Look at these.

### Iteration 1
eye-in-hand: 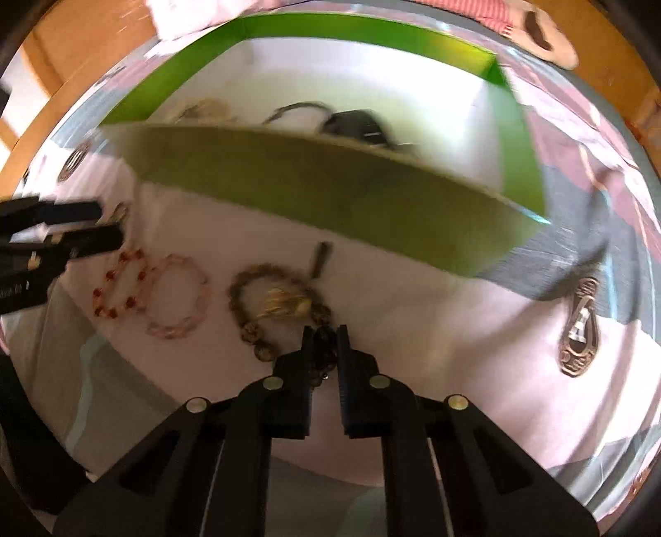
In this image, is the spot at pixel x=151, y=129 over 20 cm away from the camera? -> No
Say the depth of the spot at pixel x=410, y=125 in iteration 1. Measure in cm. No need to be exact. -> 18 cm

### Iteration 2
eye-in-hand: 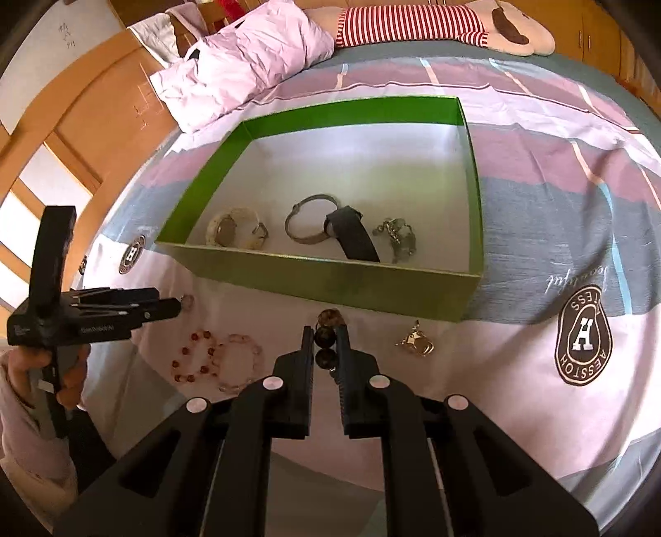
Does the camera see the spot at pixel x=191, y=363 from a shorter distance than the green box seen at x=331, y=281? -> No

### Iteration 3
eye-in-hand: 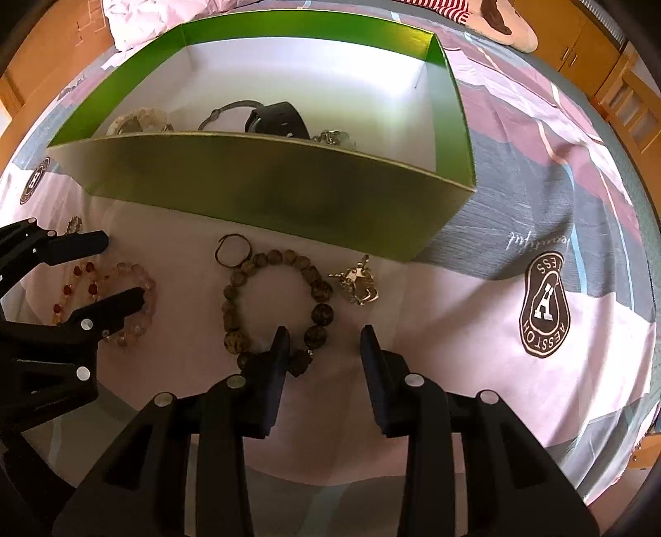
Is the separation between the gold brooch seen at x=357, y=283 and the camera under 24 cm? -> Yes
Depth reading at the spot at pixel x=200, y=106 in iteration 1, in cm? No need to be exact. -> 16 cm

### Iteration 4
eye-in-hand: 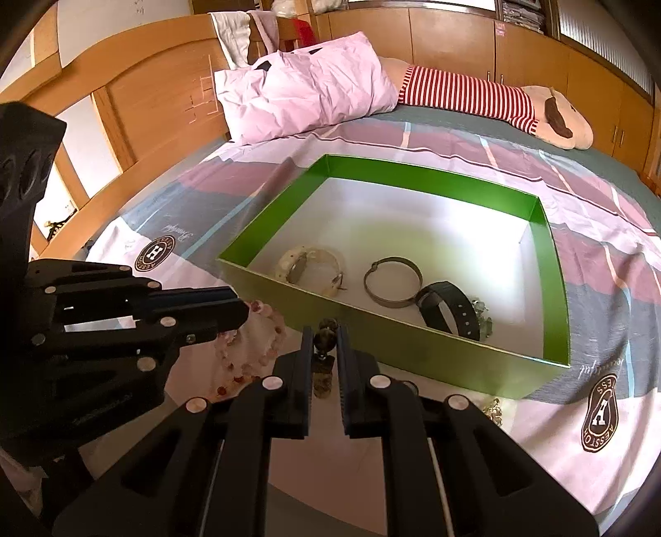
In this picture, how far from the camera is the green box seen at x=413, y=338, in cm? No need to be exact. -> 14 cm
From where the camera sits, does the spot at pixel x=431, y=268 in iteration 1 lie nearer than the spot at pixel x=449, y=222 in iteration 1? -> No
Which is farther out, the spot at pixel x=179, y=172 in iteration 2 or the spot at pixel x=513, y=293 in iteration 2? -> The spot at pixel x=179, y=172 in iteration 2
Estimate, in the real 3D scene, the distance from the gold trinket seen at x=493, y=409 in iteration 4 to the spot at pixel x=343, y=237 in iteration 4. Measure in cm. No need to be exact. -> 24 cm
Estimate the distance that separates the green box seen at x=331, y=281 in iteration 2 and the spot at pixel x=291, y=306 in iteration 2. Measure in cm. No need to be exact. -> 7 cm
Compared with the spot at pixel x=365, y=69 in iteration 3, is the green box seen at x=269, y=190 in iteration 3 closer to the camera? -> Yes
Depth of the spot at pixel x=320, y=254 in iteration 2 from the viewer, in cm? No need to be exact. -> 23 cm
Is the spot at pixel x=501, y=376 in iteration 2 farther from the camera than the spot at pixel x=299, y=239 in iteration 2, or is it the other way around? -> The spot at pixel x=299, y=239 in iteration 2
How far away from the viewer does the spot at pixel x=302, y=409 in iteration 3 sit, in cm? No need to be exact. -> 11 cm
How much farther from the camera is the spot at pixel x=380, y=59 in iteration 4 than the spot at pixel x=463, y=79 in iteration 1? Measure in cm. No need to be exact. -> 55 cm
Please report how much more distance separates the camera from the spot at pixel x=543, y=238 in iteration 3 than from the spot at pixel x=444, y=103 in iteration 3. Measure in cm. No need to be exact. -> 4 cm
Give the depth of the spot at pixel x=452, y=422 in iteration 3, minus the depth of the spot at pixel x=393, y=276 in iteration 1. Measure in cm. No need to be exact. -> -8 cm
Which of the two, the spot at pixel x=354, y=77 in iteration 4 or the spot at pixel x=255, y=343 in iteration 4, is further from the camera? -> The spot at pixel x=354, y=77 in iteration 4
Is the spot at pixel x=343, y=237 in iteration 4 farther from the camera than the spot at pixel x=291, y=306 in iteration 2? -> Yes
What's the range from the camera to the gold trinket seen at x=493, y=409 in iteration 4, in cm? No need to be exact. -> 14 cm
